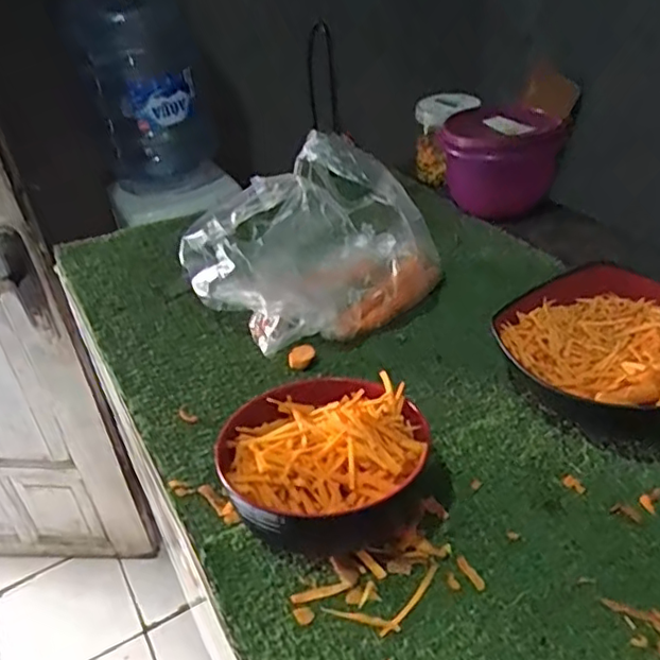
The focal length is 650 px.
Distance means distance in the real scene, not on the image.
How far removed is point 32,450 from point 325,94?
1.201m

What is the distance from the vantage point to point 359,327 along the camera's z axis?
2.098 ft

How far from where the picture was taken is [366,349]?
0.630 m

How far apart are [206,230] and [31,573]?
59.27 inches

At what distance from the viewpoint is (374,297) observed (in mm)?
629

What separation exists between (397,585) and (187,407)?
252 millimetres

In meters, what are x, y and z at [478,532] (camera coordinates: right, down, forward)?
(0.101, 0.138, 0.442)

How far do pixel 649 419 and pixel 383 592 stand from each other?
27.3 cm

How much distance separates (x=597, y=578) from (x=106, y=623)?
1465 mm

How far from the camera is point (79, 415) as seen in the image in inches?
53.95

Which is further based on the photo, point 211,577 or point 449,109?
point 449,109

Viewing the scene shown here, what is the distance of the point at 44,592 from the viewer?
1.677 metres

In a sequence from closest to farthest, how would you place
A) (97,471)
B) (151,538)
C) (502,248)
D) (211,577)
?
(211,577) < (502,248) < (97,471) < (151,538)

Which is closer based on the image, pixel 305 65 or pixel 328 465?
pixel 328 465

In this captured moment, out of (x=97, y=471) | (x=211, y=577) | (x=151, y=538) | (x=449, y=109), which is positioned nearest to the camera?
(x=211, y=577)

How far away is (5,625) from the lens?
162.0cm

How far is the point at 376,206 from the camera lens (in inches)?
28.50

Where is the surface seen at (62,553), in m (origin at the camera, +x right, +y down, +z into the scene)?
(-0.715, 0.596, 1.722)

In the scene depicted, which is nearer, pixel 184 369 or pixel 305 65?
pixel 184 369

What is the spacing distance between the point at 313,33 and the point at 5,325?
102.0 centimetres

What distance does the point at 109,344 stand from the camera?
0.663 meters

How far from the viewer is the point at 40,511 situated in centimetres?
163.2

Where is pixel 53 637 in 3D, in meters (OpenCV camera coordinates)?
(-0.672, 0.747, 1.569)
